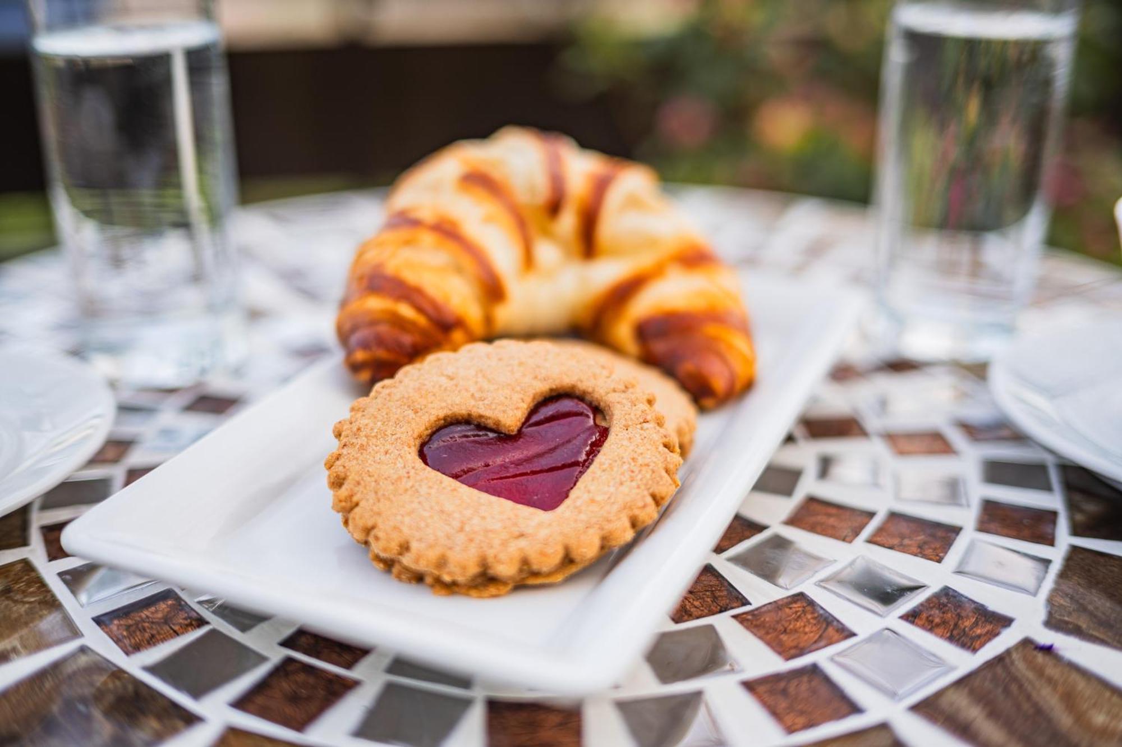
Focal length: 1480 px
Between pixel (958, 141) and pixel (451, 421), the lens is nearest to pixel (451, 421).
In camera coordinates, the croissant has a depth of 440 mm.
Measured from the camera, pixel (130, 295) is 439 mm away.
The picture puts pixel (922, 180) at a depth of 458 mm.
